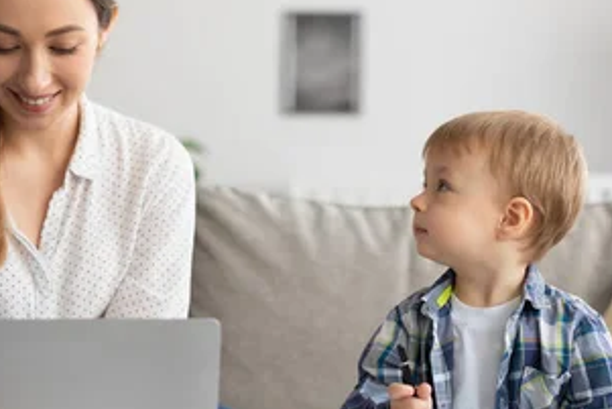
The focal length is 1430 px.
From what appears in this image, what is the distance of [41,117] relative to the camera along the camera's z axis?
5.32ft

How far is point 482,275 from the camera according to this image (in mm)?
1611

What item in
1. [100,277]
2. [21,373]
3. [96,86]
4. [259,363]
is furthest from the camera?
[96,86]

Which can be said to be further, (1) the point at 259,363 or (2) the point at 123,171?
(1) the point at 259,363

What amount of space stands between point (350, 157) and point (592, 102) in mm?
899

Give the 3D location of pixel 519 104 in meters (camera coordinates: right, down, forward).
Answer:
(0.78, -0.36, 5.31)

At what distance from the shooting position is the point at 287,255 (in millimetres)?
2436

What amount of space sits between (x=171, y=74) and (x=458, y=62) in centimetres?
105

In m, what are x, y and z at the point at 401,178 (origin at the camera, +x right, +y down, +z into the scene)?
(0.35, -0.10, 5.30)

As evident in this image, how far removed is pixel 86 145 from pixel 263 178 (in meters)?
3.61

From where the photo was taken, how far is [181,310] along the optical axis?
174cm

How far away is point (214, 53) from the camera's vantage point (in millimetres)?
5308

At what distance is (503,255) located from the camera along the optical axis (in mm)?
1591

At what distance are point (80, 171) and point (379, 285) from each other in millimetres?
862

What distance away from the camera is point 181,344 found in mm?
1163

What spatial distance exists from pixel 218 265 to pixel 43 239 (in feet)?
2.62

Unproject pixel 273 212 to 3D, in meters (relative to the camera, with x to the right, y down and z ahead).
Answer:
(-0.06, 0.01, 2.50)

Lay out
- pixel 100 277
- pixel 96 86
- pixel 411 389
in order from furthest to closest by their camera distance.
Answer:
pixel 96 86, pixel 100 277, pixel 411 389

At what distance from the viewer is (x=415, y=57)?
5.31 meters

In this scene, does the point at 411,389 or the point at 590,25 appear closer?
the point at 411,389

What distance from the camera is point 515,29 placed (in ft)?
17.4

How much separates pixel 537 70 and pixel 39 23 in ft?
12.9

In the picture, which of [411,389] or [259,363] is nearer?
[411,389]
